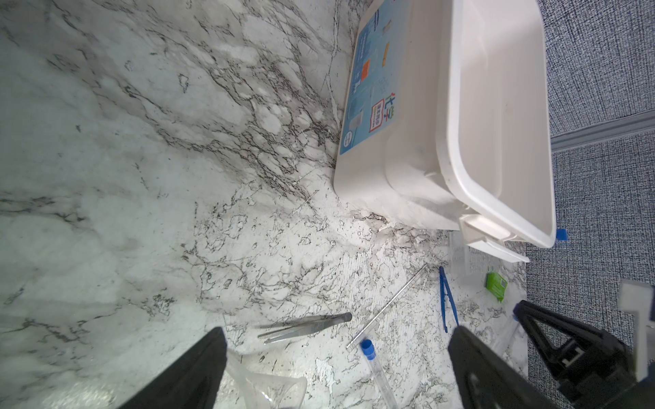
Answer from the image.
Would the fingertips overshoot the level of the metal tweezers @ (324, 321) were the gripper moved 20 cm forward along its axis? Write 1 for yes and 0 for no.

1

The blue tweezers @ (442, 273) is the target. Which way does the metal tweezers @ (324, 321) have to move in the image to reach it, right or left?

right

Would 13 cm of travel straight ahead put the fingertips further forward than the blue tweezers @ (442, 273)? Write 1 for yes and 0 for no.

0

